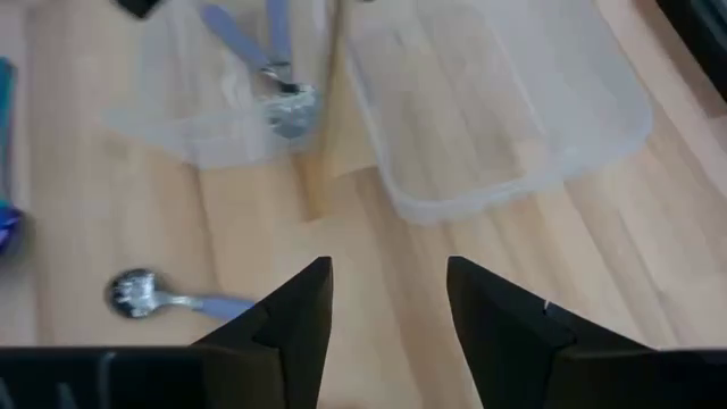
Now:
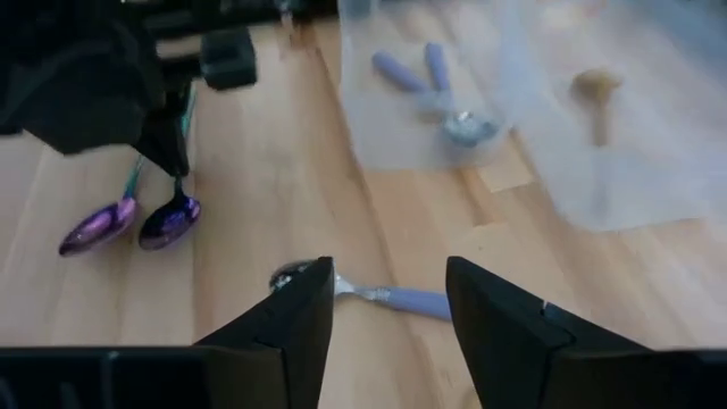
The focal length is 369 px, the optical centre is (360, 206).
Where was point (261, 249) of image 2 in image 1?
[97, 260]
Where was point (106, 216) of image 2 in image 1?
out of view
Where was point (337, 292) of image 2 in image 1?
[157, 304]
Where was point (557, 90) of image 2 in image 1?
[428, 33]
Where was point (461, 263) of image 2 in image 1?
on the gripper
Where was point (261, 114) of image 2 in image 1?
[97, 93]
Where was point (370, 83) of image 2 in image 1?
[217, 40]
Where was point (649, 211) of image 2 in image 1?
[487, 195]
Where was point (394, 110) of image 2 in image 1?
[239, 78]
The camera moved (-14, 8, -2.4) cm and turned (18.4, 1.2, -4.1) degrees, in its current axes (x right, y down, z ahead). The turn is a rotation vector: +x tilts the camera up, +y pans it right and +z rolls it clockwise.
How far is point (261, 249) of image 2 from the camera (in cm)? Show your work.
Same point in image 1: (97, 260)
Lens distortion: small
Corrected for the turn = (97, 260) rotated by (-18.4, -1.2, 4.1) degrees = (50, 371)
Disparity in x = 50 - 261 = -211 px
Pixels from centre = 50 - 360 = -310 px
Depth = (focal length * move right - pixels from centre * move ahead) / disparity = (369 * (-14) - (-310) * (-2.4)) / (-211) = (-5166 - 744) / (-211) = -5910 / (-211) = 28.0 cm
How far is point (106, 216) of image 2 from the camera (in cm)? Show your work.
Same point in image 1: out of view, so can't triangulate
Depth by eye ≈ 27.3 cm
